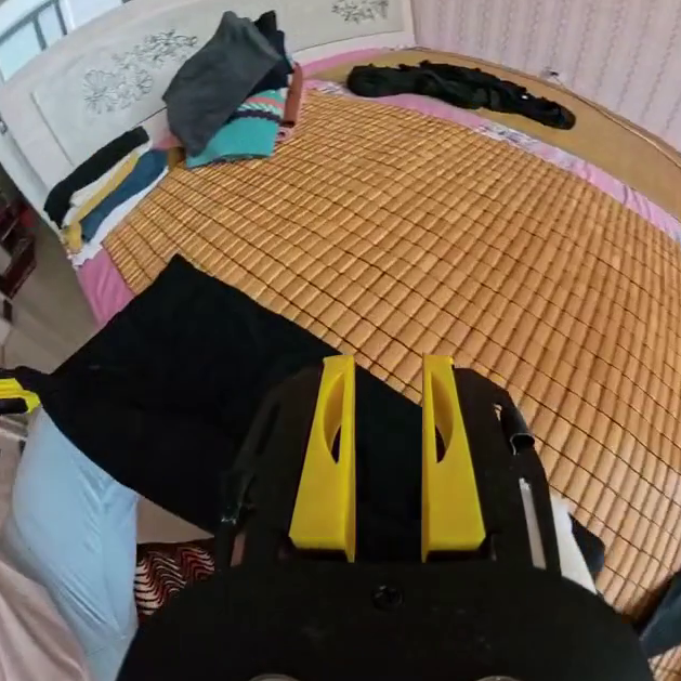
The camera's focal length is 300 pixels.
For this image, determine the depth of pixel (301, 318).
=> Maybe 37.1 centimetres.
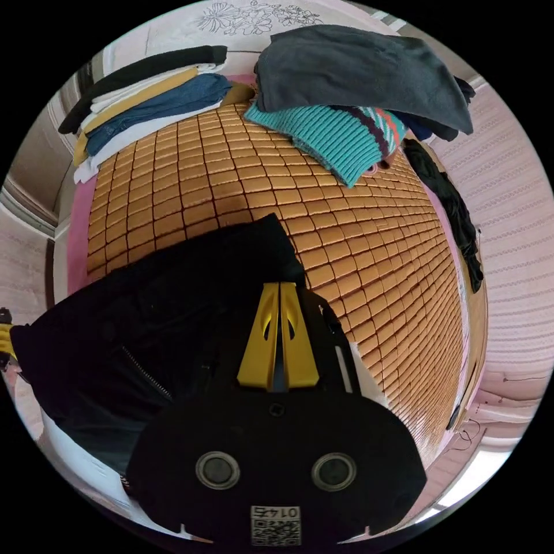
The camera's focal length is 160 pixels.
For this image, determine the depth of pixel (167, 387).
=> Maybe 11.0 centimetres.
